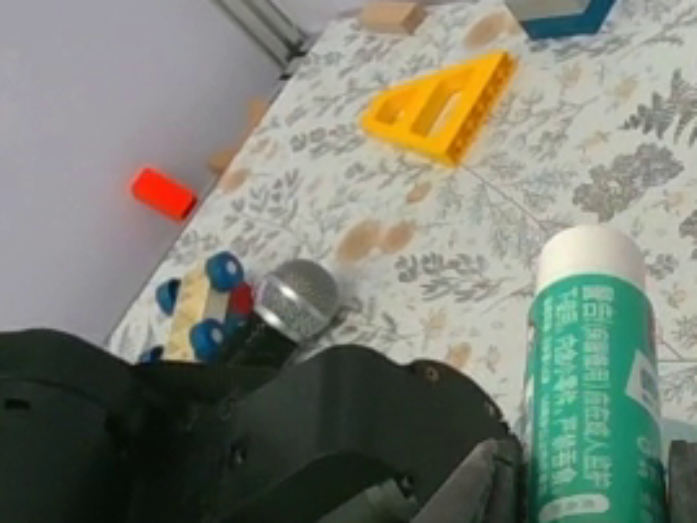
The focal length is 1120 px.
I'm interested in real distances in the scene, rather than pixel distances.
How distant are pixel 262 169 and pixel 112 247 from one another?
18.0cm

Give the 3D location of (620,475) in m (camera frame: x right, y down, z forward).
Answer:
(0.033, 0.026, 0.132)

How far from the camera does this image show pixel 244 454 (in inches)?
11.69

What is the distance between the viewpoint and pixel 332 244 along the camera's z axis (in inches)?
32.68

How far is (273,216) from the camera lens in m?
0.916

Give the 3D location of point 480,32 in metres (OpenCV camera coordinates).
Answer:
(0.105, -0.178, 0.880)

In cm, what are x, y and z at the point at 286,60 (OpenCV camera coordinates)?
(-5.4, -19.6, 115.2)

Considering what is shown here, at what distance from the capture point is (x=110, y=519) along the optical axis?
29.8cm

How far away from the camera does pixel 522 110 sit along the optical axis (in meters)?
0.771

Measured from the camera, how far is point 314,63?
3.412ft

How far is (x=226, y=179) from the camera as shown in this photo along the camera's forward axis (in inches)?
39.74

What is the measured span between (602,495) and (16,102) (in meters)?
0.950

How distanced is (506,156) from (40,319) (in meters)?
0.480

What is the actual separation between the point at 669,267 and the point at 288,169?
43.3cm

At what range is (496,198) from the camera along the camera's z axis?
28.68 inches

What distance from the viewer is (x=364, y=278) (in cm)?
77.4

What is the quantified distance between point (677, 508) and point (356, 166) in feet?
2.502
